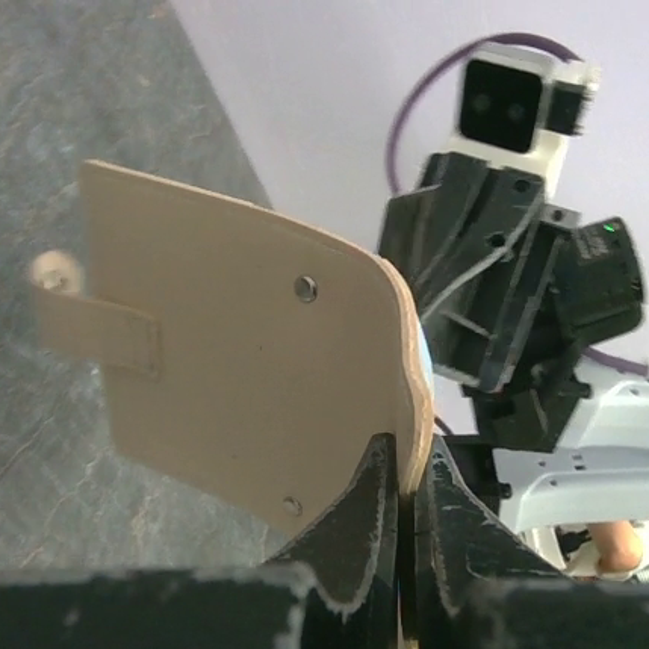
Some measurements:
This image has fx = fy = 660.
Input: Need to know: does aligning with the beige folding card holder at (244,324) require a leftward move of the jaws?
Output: yes
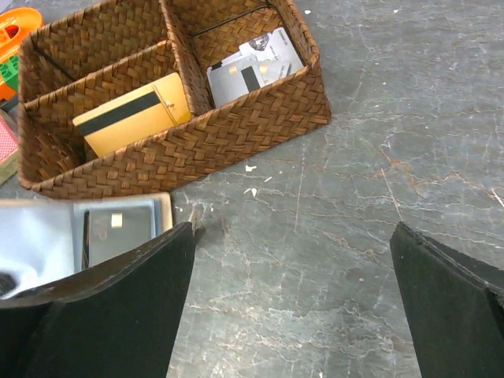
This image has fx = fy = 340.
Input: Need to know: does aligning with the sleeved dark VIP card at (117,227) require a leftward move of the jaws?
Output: yes
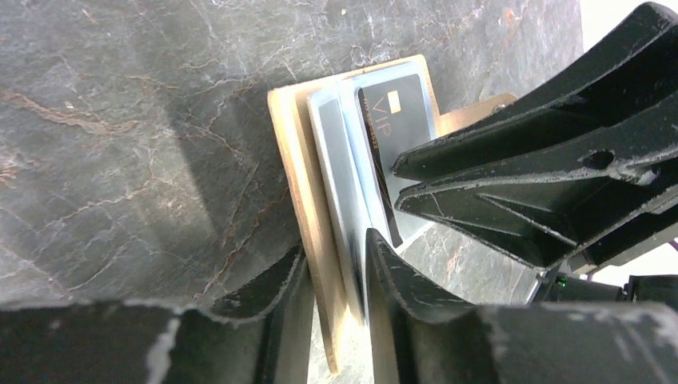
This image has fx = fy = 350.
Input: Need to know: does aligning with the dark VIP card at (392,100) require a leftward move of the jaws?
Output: no
